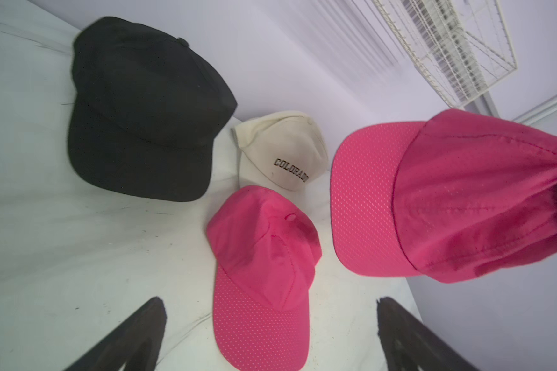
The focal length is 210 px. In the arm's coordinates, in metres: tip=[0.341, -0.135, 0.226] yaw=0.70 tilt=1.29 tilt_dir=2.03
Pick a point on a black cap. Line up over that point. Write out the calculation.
Black cap: at (154, 108)
Where the gripper would land: (145, 358)
Offset right in the picture ~ -0.096 m (measured in the arm's xy plane; from this camera angle, the point appears right of the landing spot)
Offset up in the picture ~ 0.225 m
Picture right, in the arm's axes = (cos(yaw), sin(yaw)) = (cos(0.70), sin(0.70)) = (0.765, 0.644)
Picture up, in the arm's axes = (-sin(yaw), cos(yaw)) = (-0.644, 0.765)
Move = offset right * picture right + offset up * picture up = -0.096 * (0.765, 0.644) + 0.225 * (-0.644, 0.765) = (-0.218, 0.110) m
Goal = tip + move = (0.341, -0.135) + (-0.218, 0.110) = (0.123, -0.025) m
Length of the move = sqrt((-0.218)**2 + 0.110**2) = 0.244 m
Already lined up (within 0.02 m)? 0.244 >= 0.02, so no
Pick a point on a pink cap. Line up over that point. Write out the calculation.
Pink cap: at (262, 236)
Where the gripper would land: (145, 358)
Offset right in the picture ~ 0.077 m
Offset up in the picture ~ 0.117 m
Picture right, in the arm's axes = (cos(yaw), sin(yaw)) = (cos(0.70), sin(0.70)) = (0.765, 0.644)
Picture up, in the arm's axes = (-sin(yaw), cos(yaw)) = (-0.644, 0.765)
Move = offset right * picture right + offset up * picture up = 0.077 * (0.765, 0.644) + 0.117 * (-0.644, 0.765) = (-0.016, 0.139) m
Goal = tip + move = (0.341, -0.135) + (-0.016, 0.139) = (0.325, 0.004) m
Length of the move = sqrt((-0.016)**2 + 0.139**2) = 0.140 m
Already lined up (within 0.02 m)? 0.140 >= 0.02, so no
